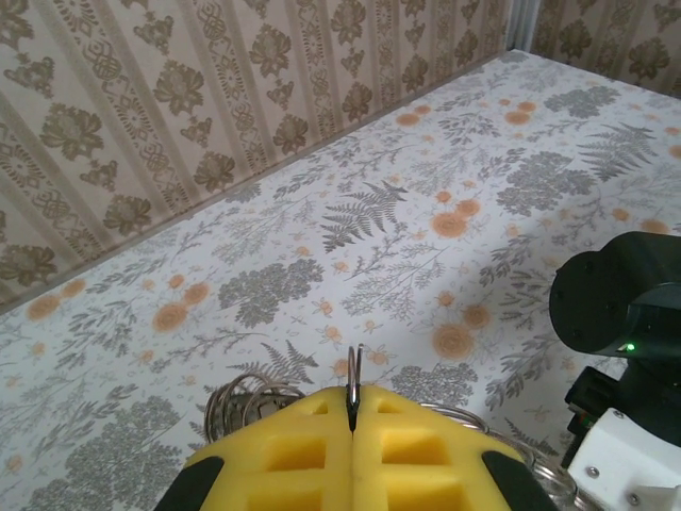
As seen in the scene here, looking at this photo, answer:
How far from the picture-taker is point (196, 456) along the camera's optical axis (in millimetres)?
65

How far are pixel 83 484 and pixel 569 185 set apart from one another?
658 mm

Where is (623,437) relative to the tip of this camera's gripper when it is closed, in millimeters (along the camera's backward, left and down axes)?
(-152, -165, 74)

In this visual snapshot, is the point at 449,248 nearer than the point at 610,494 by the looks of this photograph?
No

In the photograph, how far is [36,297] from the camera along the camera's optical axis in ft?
1.78

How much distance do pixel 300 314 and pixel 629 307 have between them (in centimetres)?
33.4

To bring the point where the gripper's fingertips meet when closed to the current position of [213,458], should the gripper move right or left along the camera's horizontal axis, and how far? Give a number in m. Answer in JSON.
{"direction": "left", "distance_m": 0.022}

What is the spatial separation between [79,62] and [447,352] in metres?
0.52

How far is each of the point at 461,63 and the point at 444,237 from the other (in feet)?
1.66

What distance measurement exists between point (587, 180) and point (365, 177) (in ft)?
1.02

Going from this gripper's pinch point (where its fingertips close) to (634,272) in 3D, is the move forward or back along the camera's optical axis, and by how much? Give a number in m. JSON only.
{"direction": "forward", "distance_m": 0.113}

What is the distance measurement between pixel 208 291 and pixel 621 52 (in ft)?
2.75

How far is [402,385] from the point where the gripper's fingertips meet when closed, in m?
0.33

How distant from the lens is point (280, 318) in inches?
18.68

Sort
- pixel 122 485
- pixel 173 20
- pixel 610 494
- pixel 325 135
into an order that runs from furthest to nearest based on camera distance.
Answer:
pixel 325 135
pixel 173 20
pixel 122 485
pixel 610 494

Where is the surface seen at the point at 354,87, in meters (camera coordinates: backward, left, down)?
(-0.721, -0.019, -0.293)

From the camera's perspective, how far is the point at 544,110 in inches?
27.39

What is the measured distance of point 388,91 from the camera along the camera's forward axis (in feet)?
2.54

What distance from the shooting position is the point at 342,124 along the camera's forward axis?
0.75 meters

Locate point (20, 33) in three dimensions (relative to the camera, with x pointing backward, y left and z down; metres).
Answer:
(-0.425, 0.334, -0.230)

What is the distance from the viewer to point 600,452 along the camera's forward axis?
0.785 ft

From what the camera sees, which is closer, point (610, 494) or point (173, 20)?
point (610, 494)

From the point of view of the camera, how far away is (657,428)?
24.9 cm

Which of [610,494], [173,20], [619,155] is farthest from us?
[619,155]

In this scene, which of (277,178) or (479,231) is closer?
(479,231)

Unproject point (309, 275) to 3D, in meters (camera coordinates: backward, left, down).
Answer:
(-0.513, 0.043, 0.023)

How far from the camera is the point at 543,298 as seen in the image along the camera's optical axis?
0.45 m
